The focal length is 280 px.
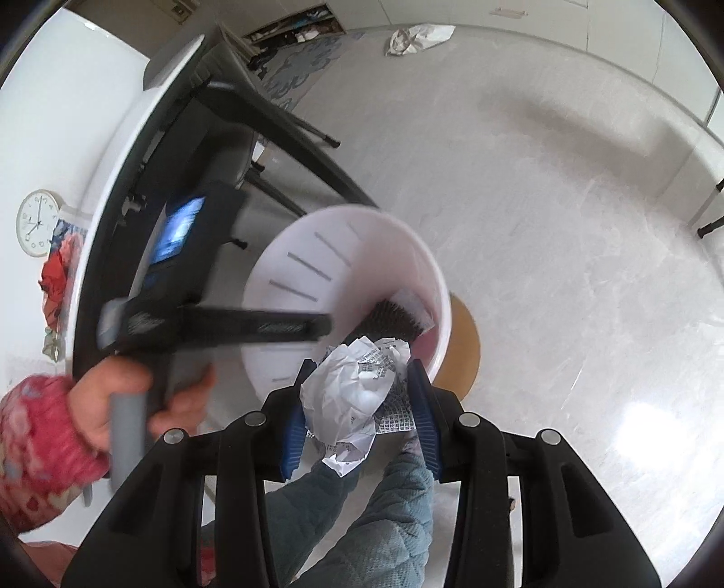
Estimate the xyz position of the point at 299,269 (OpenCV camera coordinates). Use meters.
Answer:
(-0.068, -0.031, 0.297)

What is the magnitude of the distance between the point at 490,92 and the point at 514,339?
92.9cm

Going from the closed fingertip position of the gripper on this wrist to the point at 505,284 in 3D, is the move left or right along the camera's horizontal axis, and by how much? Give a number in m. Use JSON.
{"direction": "right", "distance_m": 0.372}

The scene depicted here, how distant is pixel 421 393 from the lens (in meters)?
0.097

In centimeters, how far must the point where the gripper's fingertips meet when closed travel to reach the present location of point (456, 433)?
6.3

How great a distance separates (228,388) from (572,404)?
1182 millimetres

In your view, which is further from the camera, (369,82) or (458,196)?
(369,82)

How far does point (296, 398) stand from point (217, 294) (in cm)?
122.5

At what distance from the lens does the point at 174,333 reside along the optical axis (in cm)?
9.4

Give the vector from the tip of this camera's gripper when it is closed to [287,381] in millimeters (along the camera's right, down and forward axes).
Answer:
(-95, 70, 204)

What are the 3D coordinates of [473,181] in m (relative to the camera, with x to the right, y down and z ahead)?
(0.342, -0.355, 0.749)

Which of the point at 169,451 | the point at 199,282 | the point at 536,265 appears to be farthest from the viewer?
the point at 536,265

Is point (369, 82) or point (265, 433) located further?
point (369, 82)

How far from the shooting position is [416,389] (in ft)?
0.336

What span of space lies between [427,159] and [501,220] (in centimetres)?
33.1

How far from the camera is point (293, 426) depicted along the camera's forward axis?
0.081 metres

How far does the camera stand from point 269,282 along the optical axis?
0.289m

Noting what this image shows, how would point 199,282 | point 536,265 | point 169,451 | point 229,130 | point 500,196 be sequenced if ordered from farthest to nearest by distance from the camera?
point 500,196 → point 536,265 → point 229,130 → point 199,282 → point 169,451

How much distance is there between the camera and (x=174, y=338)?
0.094 m

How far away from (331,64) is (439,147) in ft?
3.590

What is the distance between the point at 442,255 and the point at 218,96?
659mm

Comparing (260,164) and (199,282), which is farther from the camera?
(260,164)

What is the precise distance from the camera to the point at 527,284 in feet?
2.065

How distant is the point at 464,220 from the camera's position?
73.9 cm

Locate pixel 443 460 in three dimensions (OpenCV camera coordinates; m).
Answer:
(0.022, 0.044, 0.064)

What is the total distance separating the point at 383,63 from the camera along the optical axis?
1.055 m

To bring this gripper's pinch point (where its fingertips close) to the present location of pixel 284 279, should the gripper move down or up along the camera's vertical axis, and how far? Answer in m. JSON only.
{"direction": "up", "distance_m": 0.056}
